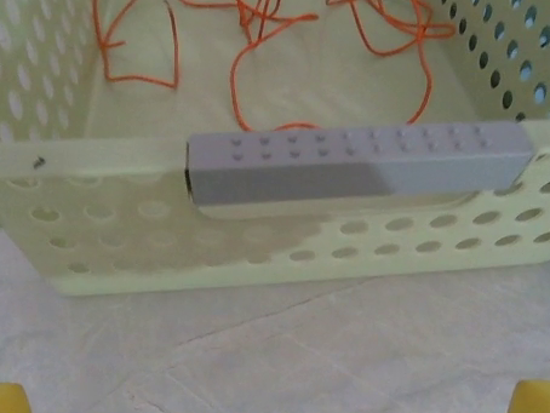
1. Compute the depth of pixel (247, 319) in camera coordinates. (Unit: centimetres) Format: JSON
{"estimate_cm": 16.9}
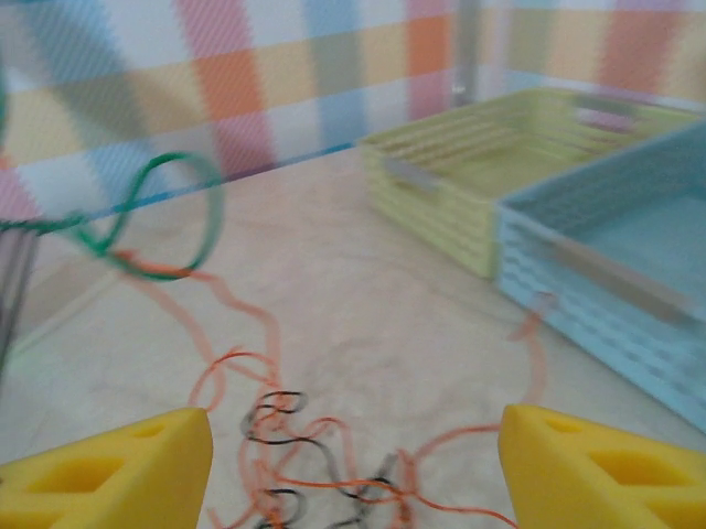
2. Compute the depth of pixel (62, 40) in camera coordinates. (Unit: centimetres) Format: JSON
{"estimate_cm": 52.5}
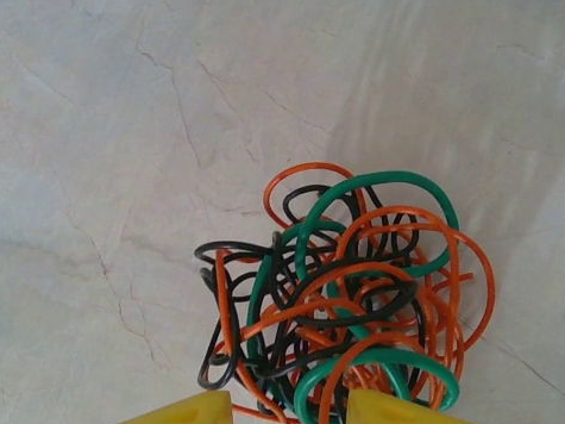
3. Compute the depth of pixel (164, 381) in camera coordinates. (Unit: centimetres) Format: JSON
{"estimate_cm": 18.1}
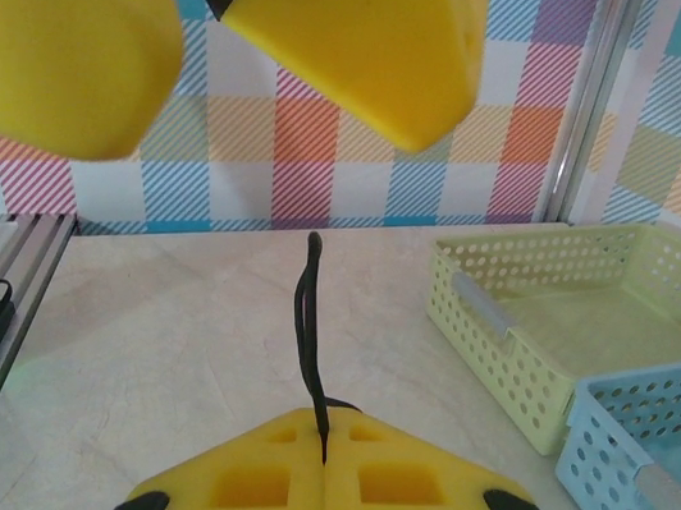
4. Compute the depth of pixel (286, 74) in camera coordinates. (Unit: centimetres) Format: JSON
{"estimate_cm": 63.3}
